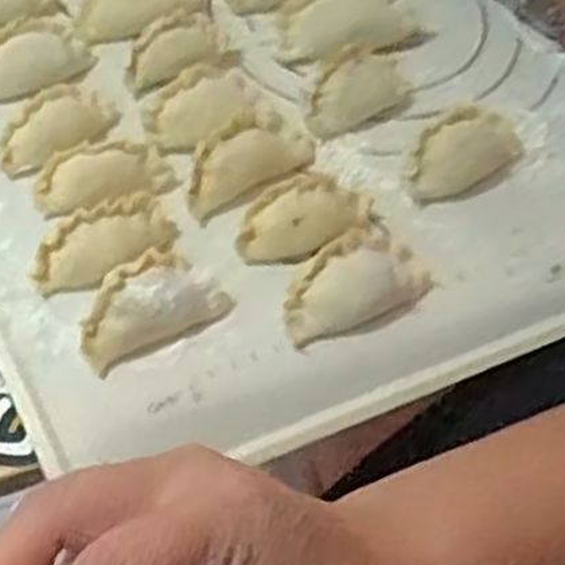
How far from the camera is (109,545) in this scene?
24.3cm

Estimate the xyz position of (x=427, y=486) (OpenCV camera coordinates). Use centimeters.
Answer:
(4.8, 6.9, 33.7)

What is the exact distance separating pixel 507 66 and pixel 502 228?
10.4cm

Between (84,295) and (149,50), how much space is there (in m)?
0.13

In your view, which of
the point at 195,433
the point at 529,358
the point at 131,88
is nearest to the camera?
the point at 195,433

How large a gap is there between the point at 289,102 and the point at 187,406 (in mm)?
164

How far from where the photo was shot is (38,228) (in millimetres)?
413

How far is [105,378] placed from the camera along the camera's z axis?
1.211 feet

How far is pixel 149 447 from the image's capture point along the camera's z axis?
0.36m

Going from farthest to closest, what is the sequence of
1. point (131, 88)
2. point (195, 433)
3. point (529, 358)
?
point (131, 88)
point (529, 358)
point (195, 433)

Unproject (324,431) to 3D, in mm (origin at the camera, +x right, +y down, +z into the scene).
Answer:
(16, 57, 383)

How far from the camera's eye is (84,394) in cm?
36.3

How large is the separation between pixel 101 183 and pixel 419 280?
13.6 centimetres

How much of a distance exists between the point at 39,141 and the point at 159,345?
11.3 centimetres

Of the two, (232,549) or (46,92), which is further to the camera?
(46,92)

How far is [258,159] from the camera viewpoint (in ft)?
1.43

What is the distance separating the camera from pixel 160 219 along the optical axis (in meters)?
0.41

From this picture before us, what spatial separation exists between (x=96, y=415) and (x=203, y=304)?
0.06m

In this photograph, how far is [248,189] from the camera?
43.0cm

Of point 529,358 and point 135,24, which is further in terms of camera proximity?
point 135,24

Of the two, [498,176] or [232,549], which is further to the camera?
[498,176]

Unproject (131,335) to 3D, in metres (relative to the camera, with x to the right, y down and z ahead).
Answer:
(-0.057, 0.020, 0.372)

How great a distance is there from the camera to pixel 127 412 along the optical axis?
36.2 centimetres
